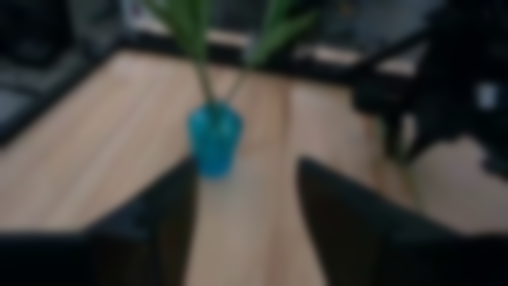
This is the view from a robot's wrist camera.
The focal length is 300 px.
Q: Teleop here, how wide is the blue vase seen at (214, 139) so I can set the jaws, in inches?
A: About 2.4 inches.
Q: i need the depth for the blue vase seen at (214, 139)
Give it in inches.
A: About 14.7 inches.
